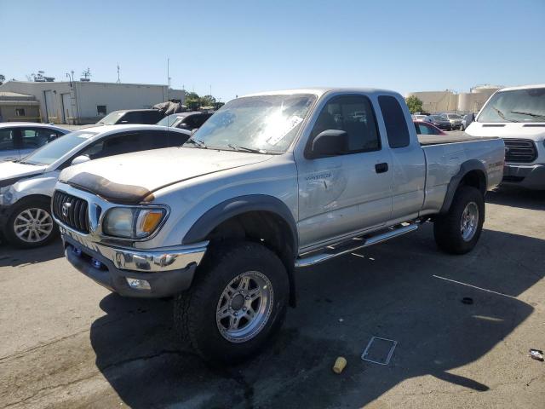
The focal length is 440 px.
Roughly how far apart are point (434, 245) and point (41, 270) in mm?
5127

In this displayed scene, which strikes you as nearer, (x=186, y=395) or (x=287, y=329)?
(x=186, y=395)

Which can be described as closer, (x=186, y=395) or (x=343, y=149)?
(x=186, y=395)

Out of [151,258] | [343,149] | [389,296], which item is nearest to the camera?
[151,258]

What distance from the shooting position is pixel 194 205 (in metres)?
2.94

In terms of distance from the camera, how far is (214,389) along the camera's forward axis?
2.97 meters

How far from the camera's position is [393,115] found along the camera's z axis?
4723 mm

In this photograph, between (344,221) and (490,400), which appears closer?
(490,400)

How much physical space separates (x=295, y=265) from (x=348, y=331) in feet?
2.49

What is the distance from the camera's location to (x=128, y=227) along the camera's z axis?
2887mm

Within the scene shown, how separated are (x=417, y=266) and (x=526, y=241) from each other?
213 centimetres

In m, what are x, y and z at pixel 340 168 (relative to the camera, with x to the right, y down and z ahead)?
(0.61, -0.32, 3.93)

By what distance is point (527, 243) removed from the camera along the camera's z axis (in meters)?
6.24

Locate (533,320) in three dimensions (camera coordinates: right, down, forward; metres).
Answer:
(2.34, 1.04, 3.93)

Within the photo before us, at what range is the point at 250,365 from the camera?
327cm

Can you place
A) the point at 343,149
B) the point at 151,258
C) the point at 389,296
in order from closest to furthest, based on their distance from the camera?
1. the point at 151,258
2. the point at 343,149
3. the point at 389,296

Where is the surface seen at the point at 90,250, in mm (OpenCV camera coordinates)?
(-1303, 333, 3148)

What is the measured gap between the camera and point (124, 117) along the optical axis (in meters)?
14.8

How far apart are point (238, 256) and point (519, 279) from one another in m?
3.55

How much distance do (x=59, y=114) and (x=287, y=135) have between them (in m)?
51.2

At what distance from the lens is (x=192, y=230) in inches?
114

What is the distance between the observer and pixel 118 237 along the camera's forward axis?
2.91m

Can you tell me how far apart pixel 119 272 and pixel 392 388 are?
2.00m
